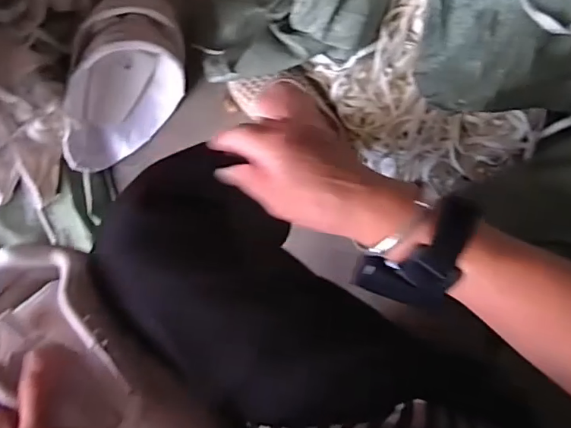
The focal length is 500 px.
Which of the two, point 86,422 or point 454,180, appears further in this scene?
point 454,180

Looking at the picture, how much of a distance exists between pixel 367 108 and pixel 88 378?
0.501 metres

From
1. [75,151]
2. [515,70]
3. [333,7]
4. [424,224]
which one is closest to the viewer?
[424,224]

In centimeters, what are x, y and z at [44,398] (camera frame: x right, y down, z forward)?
(-16.8, 12.8, 34.2)

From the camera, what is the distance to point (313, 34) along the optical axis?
687 millimetres

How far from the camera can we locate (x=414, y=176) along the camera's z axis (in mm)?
705

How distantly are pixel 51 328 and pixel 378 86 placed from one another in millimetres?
506

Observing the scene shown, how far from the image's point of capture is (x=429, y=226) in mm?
325

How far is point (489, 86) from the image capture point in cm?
47.1

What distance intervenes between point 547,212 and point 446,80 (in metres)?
0.345

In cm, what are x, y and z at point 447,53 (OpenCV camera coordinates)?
(16.6, -16.6, 52.9)

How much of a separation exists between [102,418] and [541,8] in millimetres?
525

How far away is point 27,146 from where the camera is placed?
0.722 metres

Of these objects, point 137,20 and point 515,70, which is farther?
point 137,20

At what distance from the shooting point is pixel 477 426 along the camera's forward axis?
1.218 ft

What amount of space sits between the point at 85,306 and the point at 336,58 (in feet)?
1.726

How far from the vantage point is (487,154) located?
68.9 centimetres

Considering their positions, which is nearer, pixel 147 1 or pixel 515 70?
pixel 515 70

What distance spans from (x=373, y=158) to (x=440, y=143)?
90 millimetres

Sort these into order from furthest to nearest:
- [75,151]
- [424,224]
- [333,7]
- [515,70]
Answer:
[75,151] > [333,7] > [515,70] > [424,224]

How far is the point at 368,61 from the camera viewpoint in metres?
0.703

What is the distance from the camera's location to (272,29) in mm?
725

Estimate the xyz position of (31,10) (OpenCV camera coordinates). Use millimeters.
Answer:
(-325, -260, 629)
